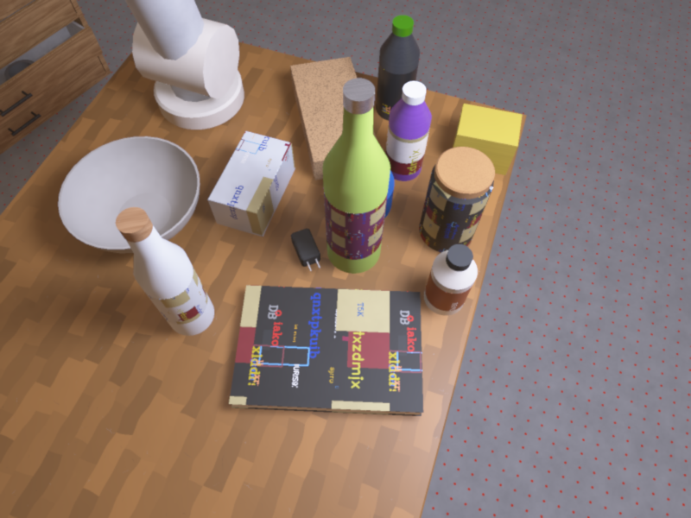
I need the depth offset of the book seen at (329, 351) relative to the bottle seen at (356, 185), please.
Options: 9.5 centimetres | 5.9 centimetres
9.5 centimetres

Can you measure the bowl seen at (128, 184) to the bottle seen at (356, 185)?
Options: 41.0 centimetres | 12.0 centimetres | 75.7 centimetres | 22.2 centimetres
41.0 centimetres

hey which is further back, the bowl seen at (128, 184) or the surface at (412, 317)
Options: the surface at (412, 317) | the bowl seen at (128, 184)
the bowl seen at (128, 184)

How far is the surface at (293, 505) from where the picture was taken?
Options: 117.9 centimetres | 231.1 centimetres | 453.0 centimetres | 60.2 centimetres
60.2 centimetres

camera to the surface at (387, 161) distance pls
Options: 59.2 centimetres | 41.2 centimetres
59.2 centimetres

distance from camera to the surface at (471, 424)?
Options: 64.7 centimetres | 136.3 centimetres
136.3 centimetres

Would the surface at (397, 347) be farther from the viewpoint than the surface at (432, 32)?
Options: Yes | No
No

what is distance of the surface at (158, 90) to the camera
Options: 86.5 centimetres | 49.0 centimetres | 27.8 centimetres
86.5 centimetres

